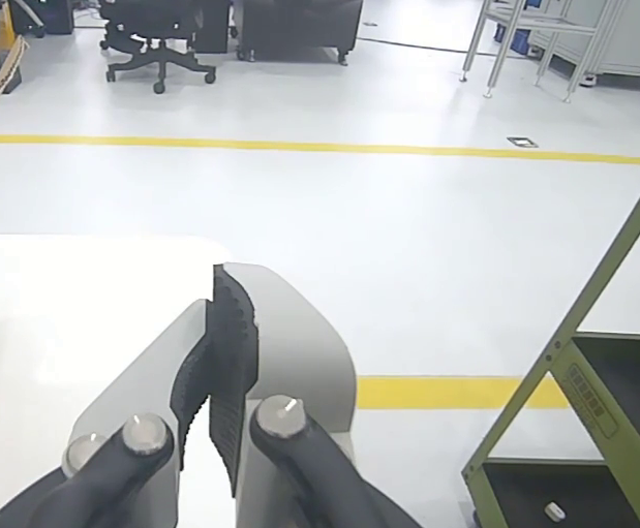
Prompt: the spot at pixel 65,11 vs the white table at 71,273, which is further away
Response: The spot at pixel 65,11

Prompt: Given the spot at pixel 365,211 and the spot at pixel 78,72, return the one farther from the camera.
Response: The spot at pixel 78,72

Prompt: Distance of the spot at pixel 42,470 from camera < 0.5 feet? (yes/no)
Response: No

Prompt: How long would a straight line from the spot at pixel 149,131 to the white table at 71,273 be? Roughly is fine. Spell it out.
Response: Seven feet

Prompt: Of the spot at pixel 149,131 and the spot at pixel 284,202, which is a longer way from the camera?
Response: The spot at pixel 149,131

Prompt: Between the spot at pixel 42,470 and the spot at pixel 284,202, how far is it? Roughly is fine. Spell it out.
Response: Six feet

